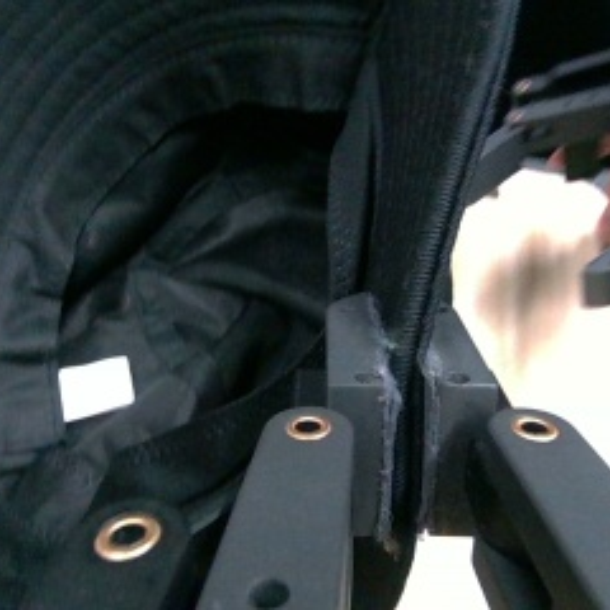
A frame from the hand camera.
the small white tag at (97, 385) width (real)	2.9 cm
estimated depth of the small white tag at (97, 385)	24.4 cm
